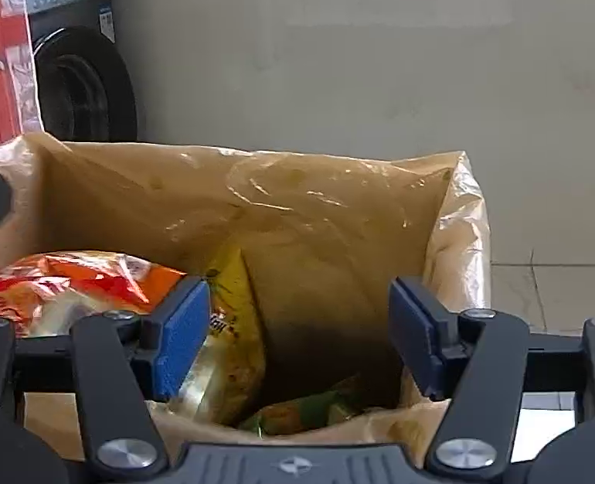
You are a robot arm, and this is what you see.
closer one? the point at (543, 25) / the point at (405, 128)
point at (543, 25)
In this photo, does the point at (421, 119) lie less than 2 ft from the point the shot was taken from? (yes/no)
no
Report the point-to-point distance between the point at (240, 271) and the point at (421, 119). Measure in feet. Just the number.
3.5
